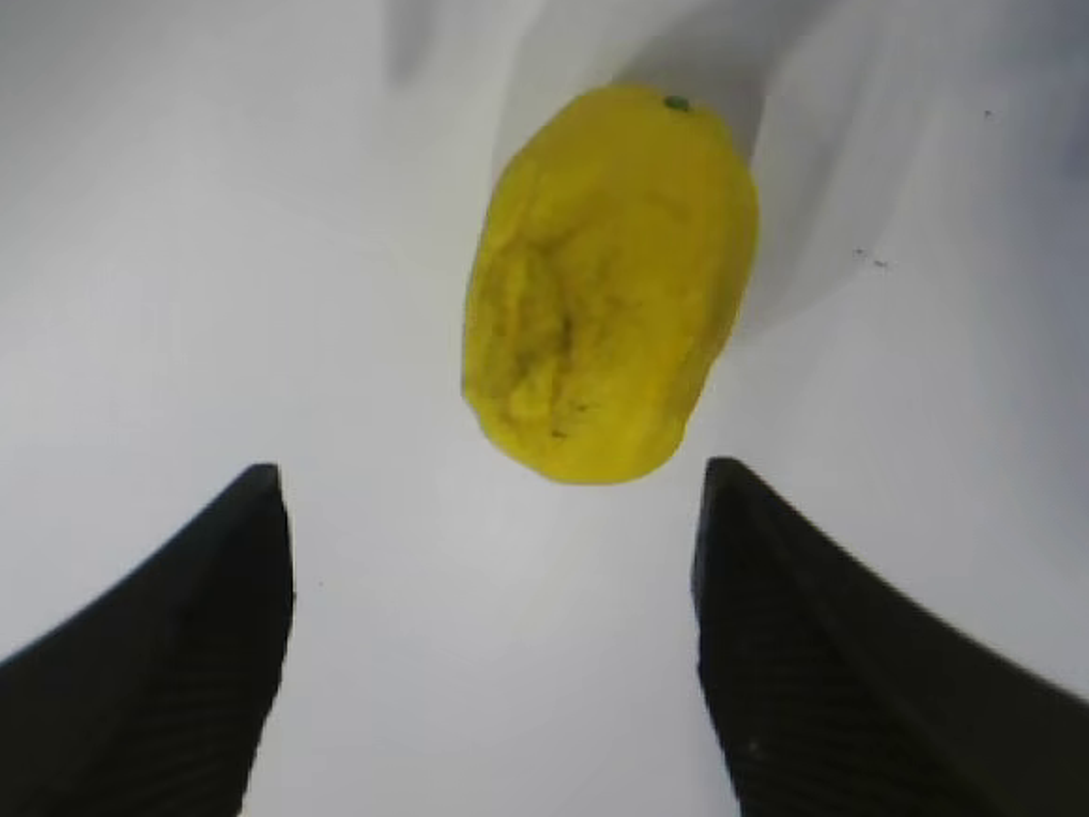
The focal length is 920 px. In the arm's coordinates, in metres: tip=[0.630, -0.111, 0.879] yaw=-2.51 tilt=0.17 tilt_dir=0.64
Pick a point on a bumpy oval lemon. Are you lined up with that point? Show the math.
Bumpy oval lemon: at (614, 254)
Spot straight below the gripper: (521, 385)
Gap right in the image ~ 0.015 m
Gap up in the image ~ 0.025 m
Image right, in the arm's axes = (cos(yaw), sin(yaw)) = (cos(-2.51), sin(-2.51)) = (-0.807, -0.590)
Image up, in the arm's axes = (-sin(yaw), cos(yaw)) = (0.590, -0.807)
Move = gap right * image right + gap up * image up = 0.015 * (-0.807, -0.590) + 0.025 * (0.590, -0.807) = (0.003, -0.029) m
New position = tip + move = (0.630, -0.111) + (0.003, -0.029) = (0.633, -0.140) m
Distance to move = sqrt(0.003**2 + (-0.029)**2) = 0.029 m
Lined up (within 0.02 m)? 0.029 >= 0.02, so no
